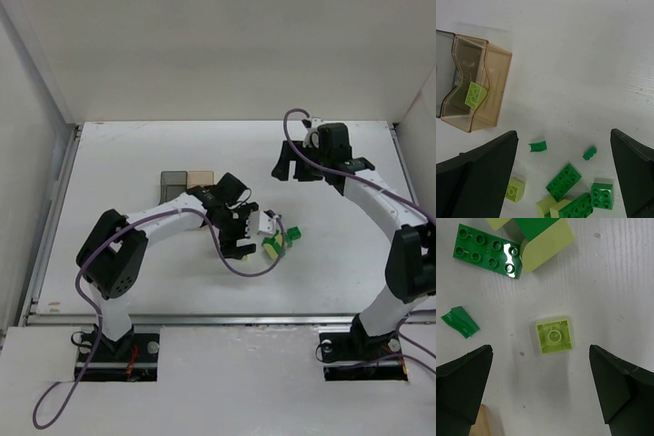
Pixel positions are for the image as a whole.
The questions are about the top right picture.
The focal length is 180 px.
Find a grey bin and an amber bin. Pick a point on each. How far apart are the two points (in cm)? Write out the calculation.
Grey bin: pixel (437, 81), depth ≈ 38.0 cm
Amber bin: pixel (496, 68), depth ≈ 33.3 cm
Offset in the image plane ≈ 14.8 cm
Depth offset = 38.0 - 33.3 = 4.7 cm
Straight-line distance = √(offset in the image plane² + depth offset²) = √(14.8² + 4.7²) = 15.5 cm
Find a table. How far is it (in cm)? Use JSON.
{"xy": [605, 54], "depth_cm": 28.2}
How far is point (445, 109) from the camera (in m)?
0.333
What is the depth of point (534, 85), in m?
0.329
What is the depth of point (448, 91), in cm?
40.6
